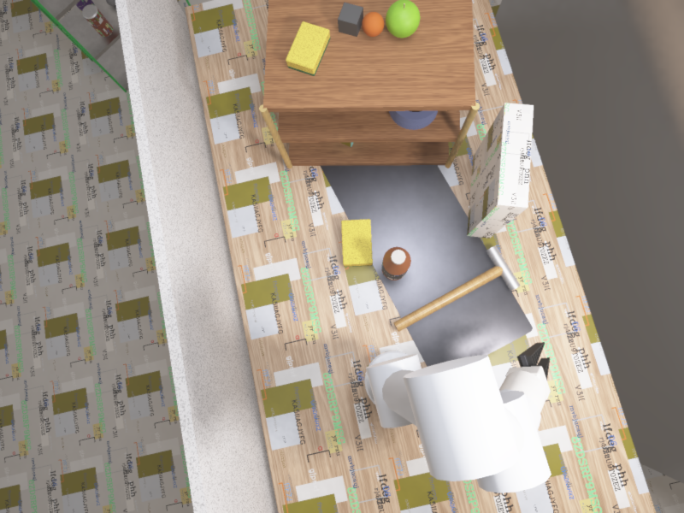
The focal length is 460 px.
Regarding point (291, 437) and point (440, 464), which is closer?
point (440, 464)

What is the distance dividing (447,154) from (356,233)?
30.9 centimetres

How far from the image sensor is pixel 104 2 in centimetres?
201.1

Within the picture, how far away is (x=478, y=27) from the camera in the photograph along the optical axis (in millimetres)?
1218

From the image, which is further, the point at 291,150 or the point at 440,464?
the point at 291,150

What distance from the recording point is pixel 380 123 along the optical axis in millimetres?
1016

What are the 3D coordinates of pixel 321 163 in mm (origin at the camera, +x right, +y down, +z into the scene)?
(-53, -236, 1161)

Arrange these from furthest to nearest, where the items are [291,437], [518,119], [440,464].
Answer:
[291,437] → [518,119] → [440,464]

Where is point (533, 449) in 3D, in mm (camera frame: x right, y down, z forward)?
(265, 268, 632)

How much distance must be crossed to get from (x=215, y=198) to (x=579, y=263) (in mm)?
1143

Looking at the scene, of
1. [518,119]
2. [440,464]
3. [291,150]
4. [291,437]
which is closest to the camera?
[440,464]

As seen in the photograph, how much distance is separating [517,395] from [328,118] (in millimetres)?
689

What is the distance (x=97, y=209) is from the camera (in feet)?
6.997

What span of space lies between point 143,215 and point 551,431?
1862mm

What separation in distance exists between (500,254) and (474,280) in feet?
0.294

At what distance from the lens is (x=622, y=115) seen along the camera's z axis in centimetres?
109.3

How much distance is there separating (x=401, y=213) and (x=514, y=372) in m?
0.495

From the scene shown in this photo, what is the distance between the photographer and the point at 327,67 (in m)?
0.889

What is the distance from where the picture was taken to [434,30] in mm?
890

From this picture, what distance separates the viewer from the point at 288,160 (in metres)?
1.130

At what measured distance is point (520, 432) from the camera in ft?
2.016

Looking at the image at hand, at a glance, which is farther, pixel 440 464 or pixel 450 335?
pixel 450 335

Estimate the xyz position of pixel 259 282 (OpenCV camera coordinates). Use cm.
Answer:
(-20.5, 6.5, 113.2)
